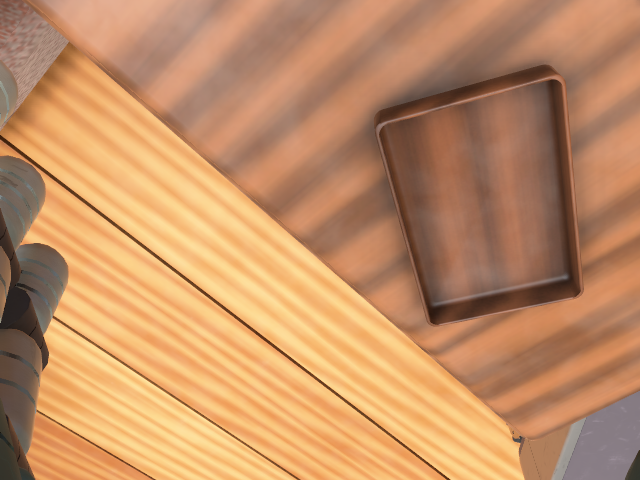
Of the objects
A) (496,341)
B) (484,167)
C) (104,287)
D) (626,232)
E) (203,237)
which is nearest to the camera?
(484,167)

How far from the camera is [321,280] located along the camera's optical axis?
102.1 centimetres

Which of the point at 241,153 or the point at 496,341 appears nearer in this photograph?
the point at 241,153

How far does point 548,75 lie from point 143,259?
31.84 inches

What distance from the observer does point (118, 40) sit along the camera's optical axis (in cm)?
37.7

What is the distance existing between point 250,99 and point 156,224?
62.5 centimetres

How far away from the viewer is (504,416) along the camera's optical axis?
55.6cm

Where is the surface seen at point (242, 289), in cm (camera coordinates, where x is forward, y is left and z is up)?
(103.9, 13.9, -8.9)

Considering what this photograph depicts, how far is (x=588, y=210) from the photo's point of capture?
42.9cm

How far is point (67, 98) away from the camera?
859 millimetres

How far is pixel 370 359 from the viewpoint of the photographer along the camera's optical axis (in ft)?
3.669

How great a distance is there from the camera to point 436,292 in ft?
1.550

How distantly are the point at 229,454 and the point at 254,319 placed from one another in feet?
1.325

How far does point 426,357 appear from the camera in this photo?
3.640 feet

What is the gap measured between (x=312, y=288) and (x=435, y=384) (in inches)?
13.19

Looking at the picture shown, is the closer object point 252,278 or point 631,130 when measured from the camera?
point 631,130

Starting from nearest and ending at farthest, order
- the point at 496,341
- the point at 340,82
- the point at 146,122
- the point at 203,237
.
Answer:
the point at 340,82 < the point at 496,341 < the point at 146,122 < the point at 203,237

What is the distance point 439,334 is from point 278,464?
3.051 feet

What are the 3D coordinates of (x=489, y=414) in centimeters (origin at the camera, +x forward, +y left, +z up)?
(118.7, -34.8, -35.8)

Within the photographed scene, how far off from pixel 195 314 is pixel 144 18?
2.525 ft

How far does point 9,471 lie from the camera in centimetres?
10.6

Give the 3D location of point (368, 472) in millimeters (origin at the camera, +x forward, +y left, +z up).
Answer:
(1307, -109, -525)

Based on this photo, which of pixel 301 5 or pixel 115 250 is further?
pixel 115 250
